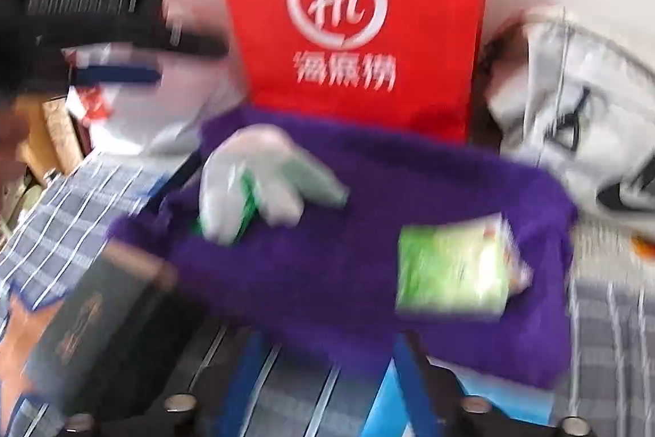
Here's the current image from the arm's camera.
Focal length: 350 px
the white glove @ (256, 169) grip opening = 9.9 cm.
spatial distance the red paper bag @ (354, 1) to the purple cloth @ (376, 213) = 17.7 cm.
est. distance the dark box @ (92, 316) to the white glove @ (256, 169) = 16.2 cm.
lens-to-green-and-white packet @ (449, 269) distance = 21.7 cm.
